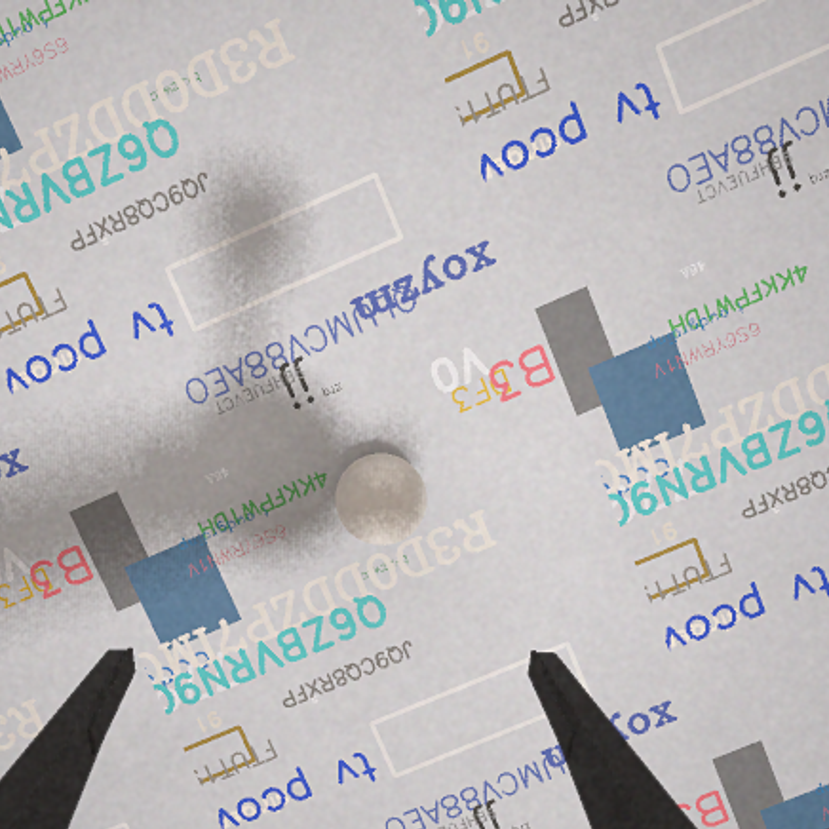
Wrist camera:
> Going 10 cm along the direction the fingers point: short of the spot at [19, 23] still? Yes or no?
Yes.
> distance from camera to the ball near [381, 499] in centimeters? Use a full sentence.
The ball near [381, 499] appears at a camera distance of 25.0 cm.
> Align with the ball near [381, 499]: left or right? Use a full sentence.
To line up with the ball near [381, 499], the gripper must shift right.
